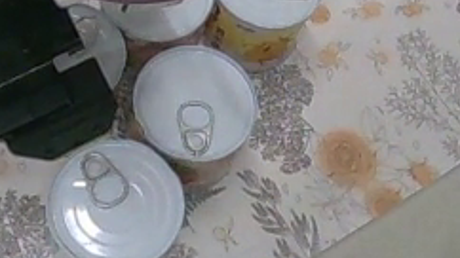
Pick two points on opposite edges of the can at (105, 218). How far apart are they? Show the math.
Real size: about 7.5 cm
Endpoints: (48, 231), (183, 201)
Size in pixels = sqrt((183 - 48)^2 + (231 - 201)^2) = 138 px
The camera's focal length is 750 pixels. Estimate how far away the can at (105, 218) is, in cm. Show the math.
Depth = focal length * real size / size in pixels = 750 * 7.5 / 138 = 40.8 cm
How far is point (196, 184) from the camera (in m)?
0.460
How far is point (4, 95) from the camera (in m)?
0.361
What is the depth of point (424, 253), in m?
0.114
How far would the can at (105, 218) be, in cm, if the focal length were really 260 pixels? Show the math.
Depth = focal length * real size / size in pixels = 260 * 7.5 / 138 = 14.1 cm
